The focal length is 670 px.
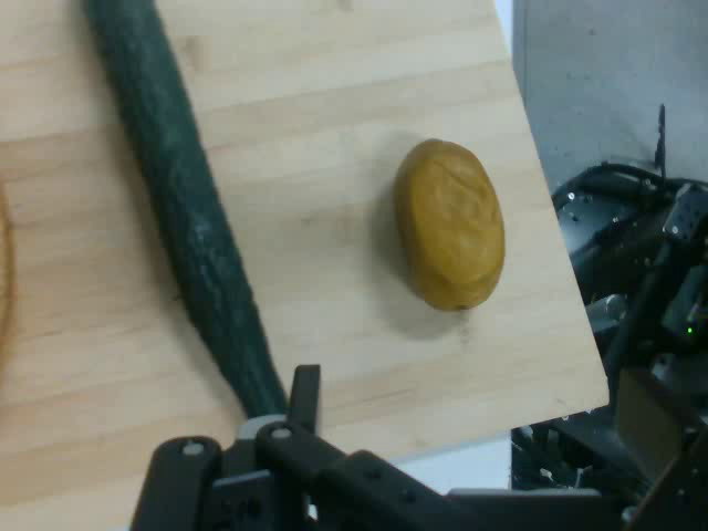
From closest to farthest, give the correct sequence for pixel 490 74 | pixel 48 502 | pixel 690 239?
pixel 48 502 → pixel 490 74 → pixel 690 239

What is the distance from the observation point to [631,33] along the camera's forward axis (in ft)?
3.714

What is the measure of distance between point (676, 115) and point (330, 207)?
3.065 feet

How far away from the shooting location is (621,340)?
27.56 inches

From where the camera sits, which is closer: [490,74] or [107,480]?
[107,480]

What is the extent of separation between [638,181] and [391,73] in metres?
0.583

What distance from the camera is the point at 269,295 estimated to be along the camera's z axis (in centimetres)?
36.1

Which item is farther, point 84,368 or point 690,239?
point 690,239

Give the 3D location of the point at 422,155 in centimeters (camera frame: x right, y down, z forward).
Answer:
(3.5, -5.6, 34.4)

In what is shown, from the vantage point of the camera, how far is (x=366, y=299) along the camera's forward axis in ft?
1.203

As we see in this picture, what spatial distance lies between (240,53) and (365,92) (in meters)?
0.075

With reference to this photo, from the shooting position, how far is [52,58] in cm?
37.0

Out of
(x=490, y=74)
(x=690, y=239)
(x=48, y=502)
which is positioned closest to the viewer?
(x=48, y=502)

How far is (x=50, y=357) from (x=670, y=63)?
43.58 inches

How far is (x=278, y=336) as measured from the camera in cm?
35.7

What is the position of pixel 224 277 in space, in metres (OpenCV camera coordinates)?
(-0.065, 0.006, 0.332)

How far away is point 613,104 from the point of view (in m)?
1.100

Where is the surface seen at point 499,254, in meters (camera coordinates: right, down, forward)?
(0.072, -0.005, 0.334)

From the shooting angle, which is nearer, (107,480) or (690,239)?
(107,480)

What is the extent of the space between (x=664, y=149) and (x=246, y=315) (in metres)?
0.948

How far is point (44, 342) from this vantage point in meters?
0.343

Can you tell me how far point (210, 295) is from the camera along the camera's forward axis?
331 millimetres

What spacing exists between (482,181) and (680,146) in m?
0.897
